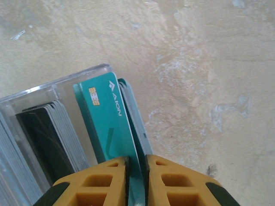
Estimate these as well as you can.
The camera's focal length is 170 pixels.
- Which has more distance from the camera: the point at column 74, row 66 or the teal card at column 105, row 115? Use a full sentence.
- Of the pair the teal card at column 105, row 115 and the point at column 74, row 66, the one farther out is the point at column 74, row 66.
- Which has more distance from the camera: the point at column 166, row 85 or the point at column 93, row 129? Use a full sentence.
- Of the pair the point at column 93, row 129 and the point at column 166, row 85, the one farther out is the point at column 166, row 85.
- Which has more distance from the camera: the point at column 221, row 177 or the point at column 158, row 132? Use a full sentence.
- Of the pair the point at column 158, row 132 and the point at column 221, row 177, the one farther out is the point at column 221, row 177.
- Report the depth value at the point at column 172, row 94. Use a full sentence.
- The distance from the camera to the point at column 172, row 94 is 176mm.
